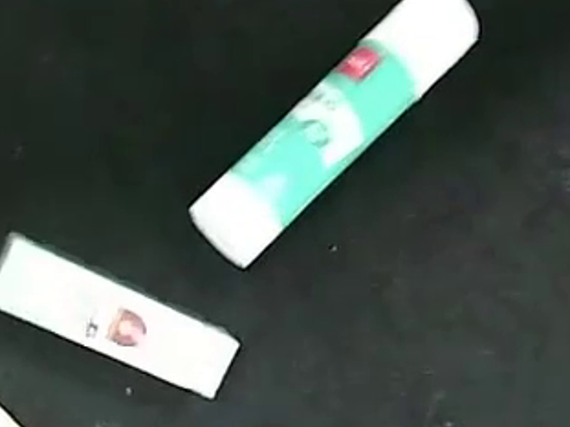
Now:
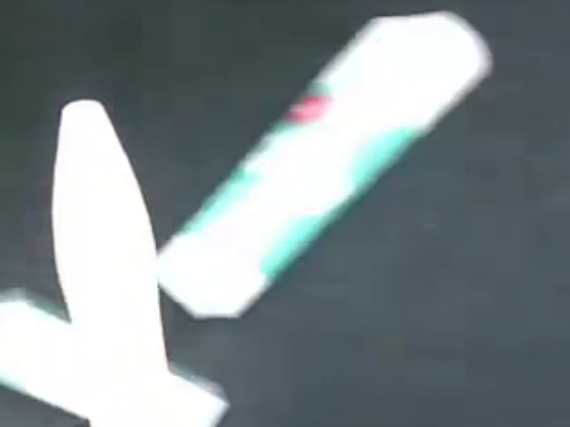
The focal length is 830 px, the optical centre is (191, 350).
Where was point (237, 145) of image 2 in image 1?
[270, 100]
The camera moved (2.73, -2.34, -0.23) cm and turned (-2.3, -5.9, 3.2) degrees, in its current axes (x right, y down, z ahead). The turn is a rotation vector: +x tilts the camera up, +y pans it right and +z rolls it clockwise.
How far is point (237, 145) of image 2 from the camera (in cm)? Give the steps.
Match in image 1: (270, 100)
Lens distortion: small
Without the rotation = (270, 100) rotated by (2.3, 5.9, -3.2) degrees = (343, 53)
Shift in x = 343 - 237 = 106 px
Pixels from centre = 343 - 191 = 152 px
Depth = (focal length · move right - pixels from centre · move ahead) / shift = (830 · 2.73 - 152 · (-0.23)) / 106 = (2265.9 - (-34.96)) / 106 = 2300.86 / 106 = 21.7 cm
